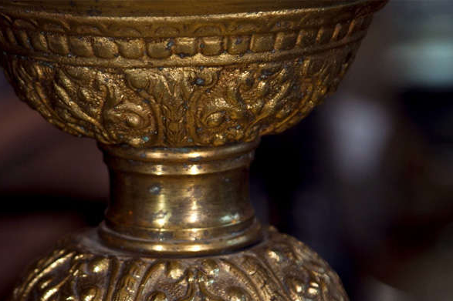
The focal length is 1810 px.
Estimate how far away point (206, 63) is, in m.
0.40
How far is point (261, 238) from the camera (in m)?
0.45
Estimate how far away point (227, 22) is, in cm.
39.2
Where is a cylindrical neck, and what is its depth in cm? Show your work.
Position in the image: (179, 200)
Endpoints: (111, 198), (248, 200)
Size in pixels = √((248 - 111)² + (200 - 198)²) = 137 px
Real size ≈ 3.3 cm
Distance from the camera = focal length × real size / size in pixels = 1810 × 3.3 / 137 = 43.6 cm
